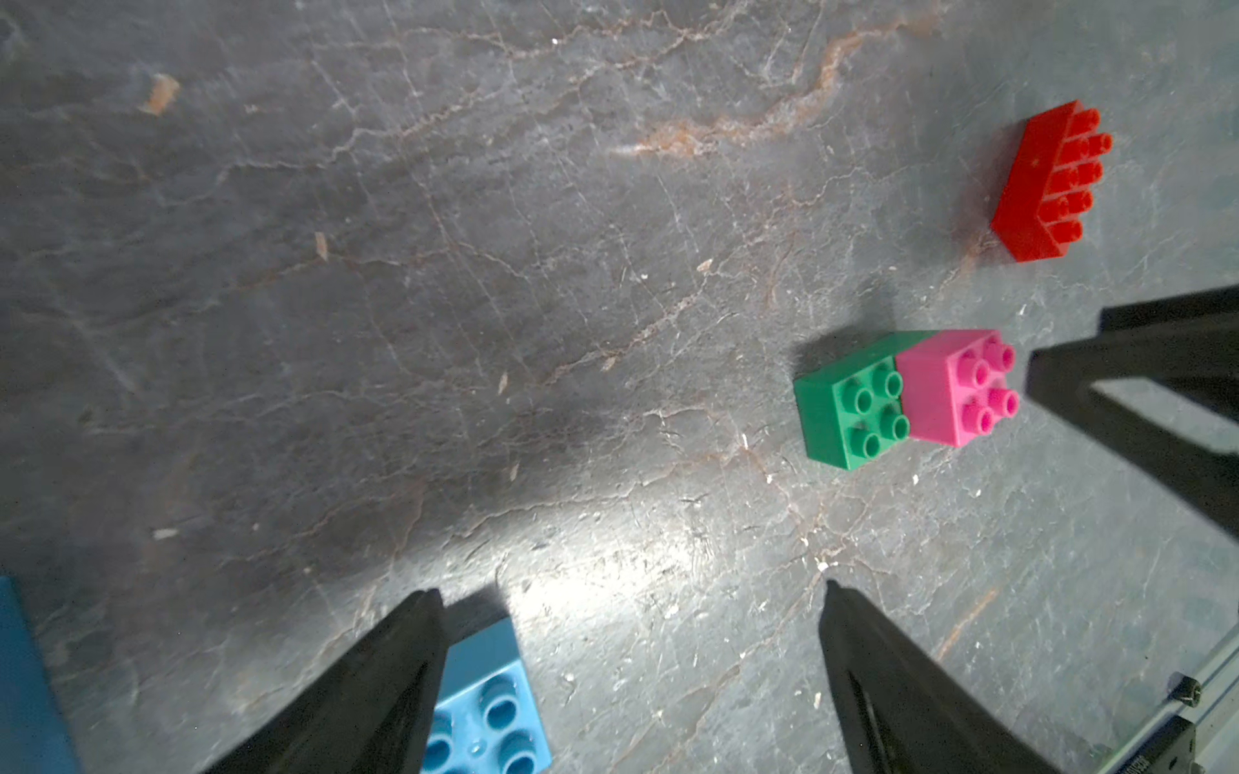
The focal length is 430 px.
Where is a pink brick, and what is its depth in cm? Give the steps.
Pixel: (957, 396)
Edge pixels: (902, 396), (1005, 381)
Size in pixels = √((1005 - 902)² + (396 - 381)²) = 104 px
Physical size ≈ 3.7 cm
Distance from the camera = focal length · physical size / size in pixels = 430 · 3.7 / 104 = 15.3 cm
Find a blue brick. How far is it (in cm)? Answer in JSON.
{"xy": [488, 737], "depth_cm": 10.9}
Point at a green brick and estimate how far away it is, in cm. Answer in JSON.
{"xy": [854, 423], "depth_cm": 15.6}
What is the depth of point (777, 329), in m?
0.163
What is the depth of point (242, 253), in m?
0.099
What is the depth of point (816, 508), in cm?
17.6
